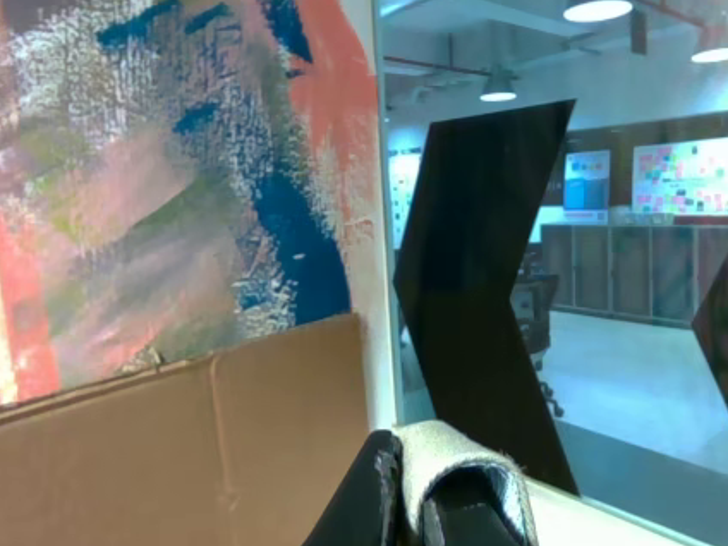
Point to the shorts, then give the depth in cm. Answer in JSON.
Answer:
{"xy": [461, 454], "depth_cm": 7.9}

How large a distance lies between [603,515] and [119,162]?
62.5cm

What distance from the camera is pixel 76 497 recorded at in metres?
0.582

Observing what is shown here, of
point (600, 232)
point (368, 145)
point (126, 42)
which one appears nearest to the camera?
point (600, 232)

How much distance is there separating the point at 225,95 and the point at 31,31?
189 millimetres

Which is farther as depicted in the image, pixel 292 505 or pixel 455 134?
pixel 292 505

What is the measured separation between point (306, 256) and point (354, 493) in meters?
0.665

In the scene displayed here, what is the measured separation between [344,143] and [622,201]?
37.6cm

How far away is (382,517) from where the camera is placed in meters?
0.065

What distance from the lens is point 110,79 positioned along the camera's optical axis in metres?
0.574

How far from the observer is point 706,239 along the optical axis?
45.8 centimetres

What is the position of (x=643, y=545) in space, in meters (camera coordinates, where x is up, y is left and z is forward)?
(-0.268, -0.275, 0.530)

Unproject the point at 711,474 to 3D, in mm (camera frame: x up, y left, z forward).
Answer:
(-184, -317, 484)

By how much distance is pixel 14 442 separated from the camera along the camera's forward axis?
0.548m

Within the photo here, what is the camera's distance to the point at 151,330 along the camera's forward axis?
620 mm

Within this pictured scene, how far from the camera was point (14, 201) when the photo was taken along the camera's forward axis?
21.15 inches

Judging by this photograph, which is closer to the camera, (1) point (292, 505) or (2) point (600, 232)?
(2) point (600, 232)

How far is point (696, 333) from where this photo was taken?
0.477m
